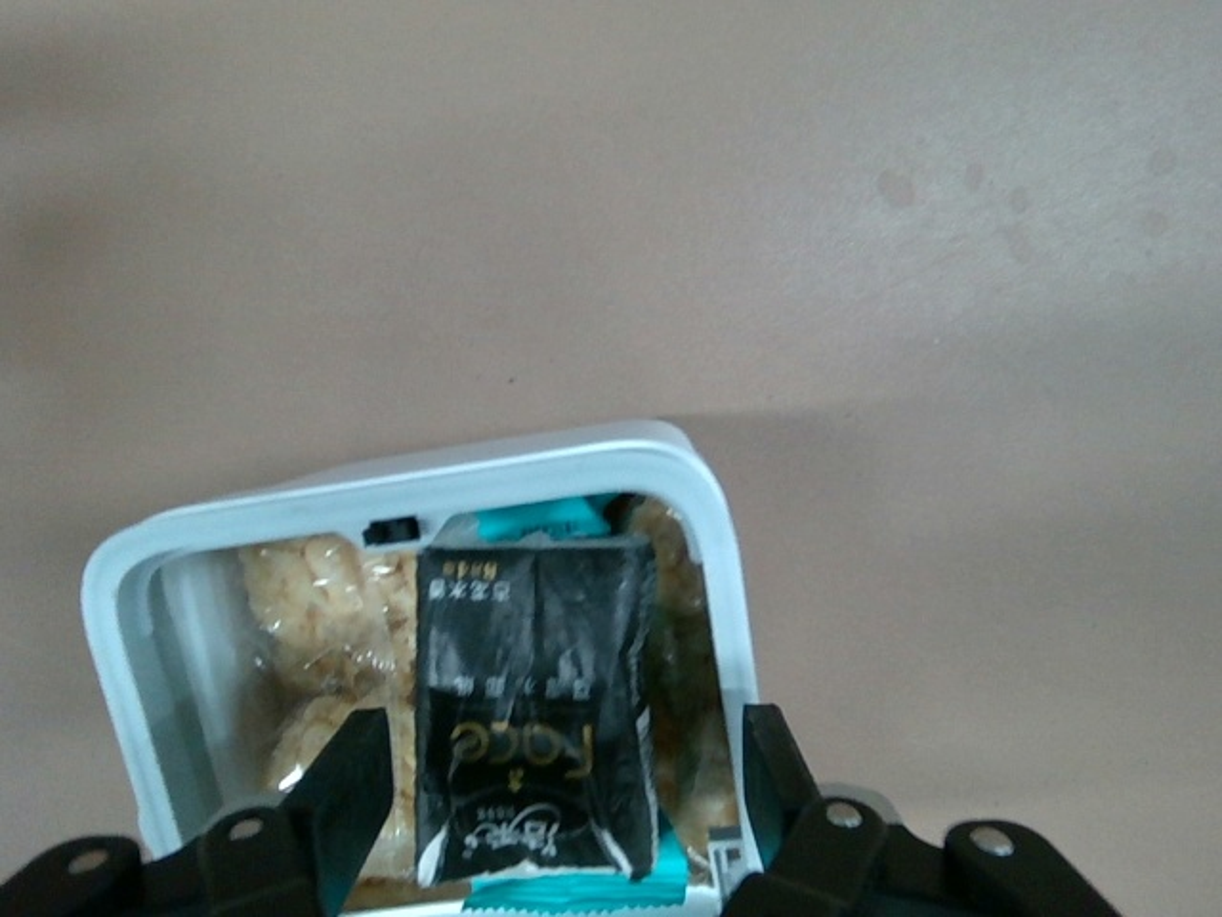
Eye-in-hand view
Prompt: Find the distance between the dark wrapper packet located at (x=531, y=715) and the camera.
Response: Approximately 0.166 metres.

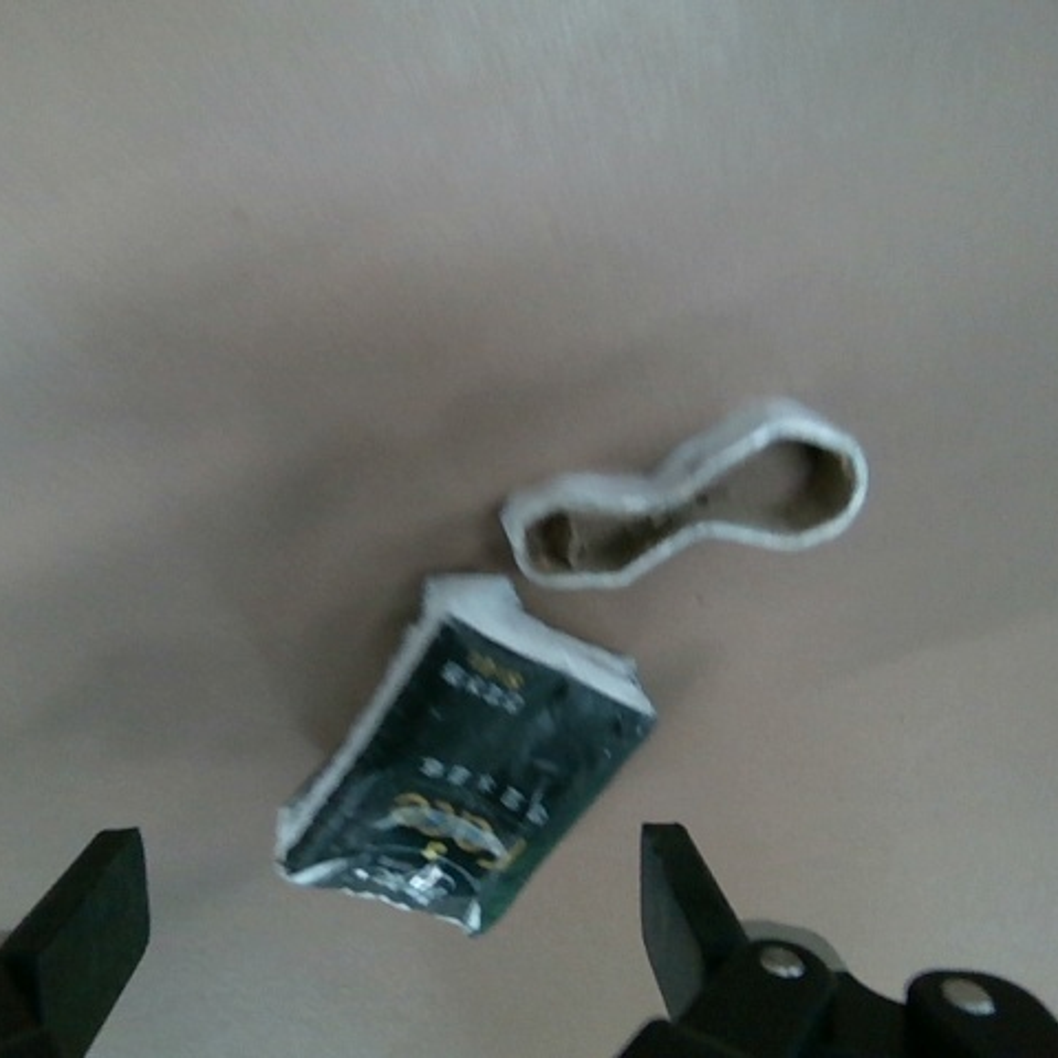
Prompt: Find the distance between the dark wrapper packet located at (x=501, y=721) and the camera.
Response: Approximately 0.178 metres.

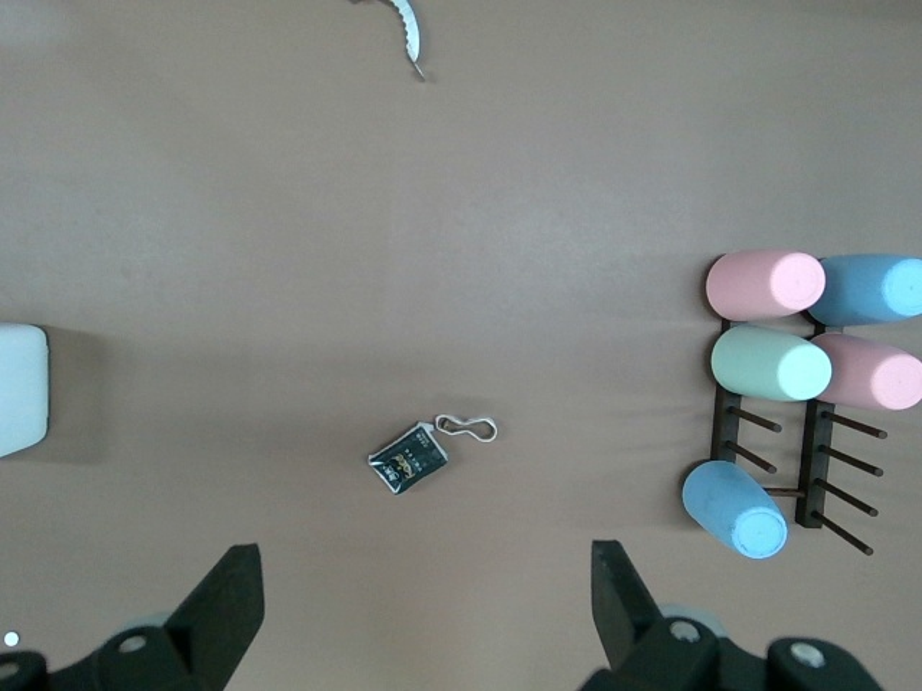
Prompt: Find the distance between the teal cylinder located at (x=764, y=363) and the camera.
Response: Approximately 0.542 metres.

